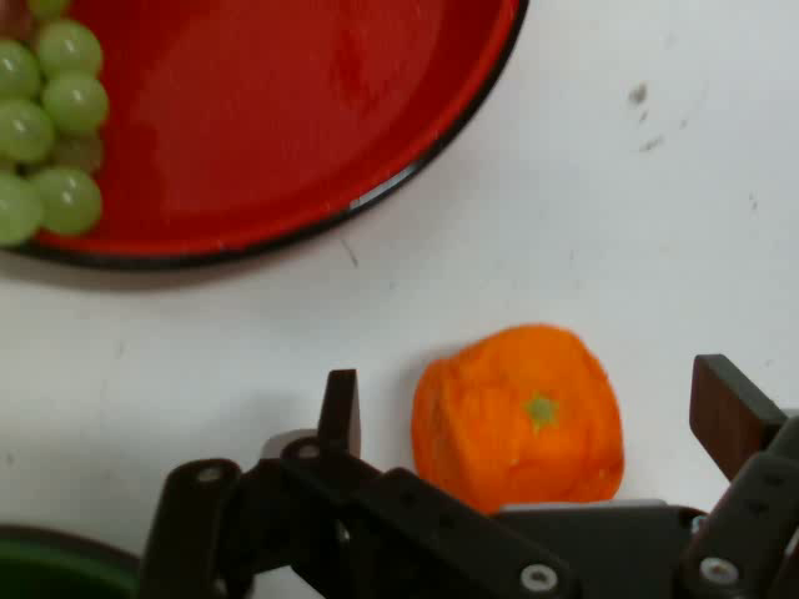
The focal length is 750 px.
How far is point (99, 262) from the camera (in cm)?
21.7
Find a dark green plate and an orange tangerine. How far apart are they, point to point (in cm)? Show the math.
Dark green plate: at (50, 573), depth ~ 18.8 cm
Orange tangerine: at (523, 416), depth ~ 18.1 cm
Difference in the image plane ~ 12.2 cm
Depth difference = 18.8 - 18.1 = 0.7 cm
Straight-line distance = sqrt(difference in the image plane**2 + depth difference**2) = sqrt(12.2**2 + 0.7**2) = 12.2 cm
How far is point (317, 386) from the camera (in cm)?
22.3
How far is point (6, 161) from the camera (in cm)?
21.7
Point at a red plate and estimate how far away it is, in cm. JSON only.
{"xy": [301, 112], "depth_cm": 24.7}
